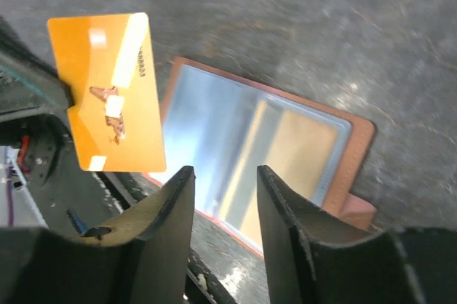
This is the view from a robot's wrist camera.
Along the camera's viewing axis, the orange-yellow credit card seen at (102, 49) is 15.8 cm out.
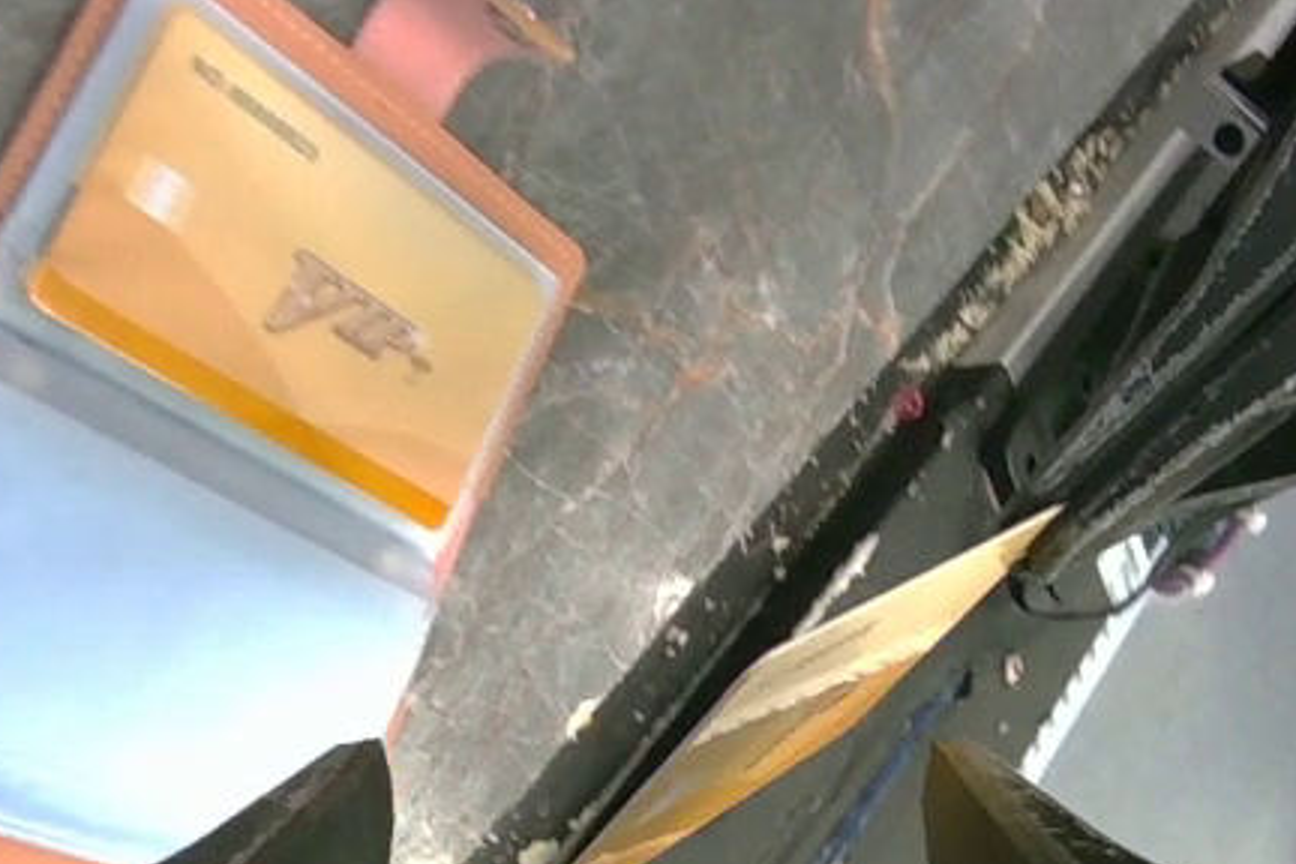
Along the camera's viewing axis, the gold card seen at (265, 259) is 22.0 cm out.
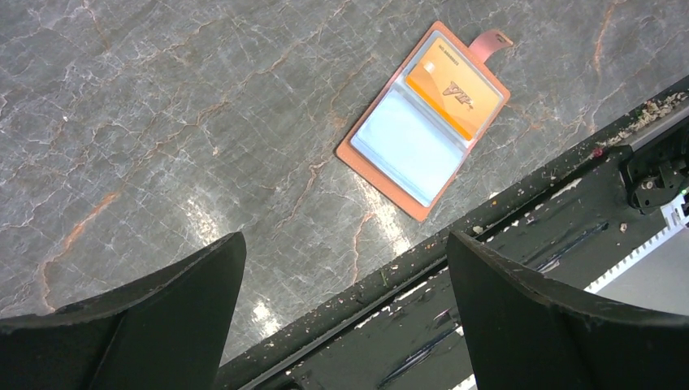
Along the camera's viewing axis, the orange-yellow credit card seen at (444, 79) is 32.2 cm out.
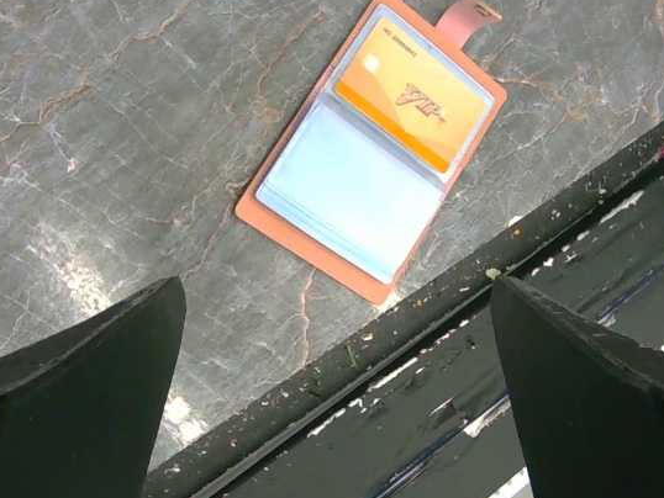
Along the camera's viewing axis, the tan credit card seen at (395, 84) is 31.1 cm out.
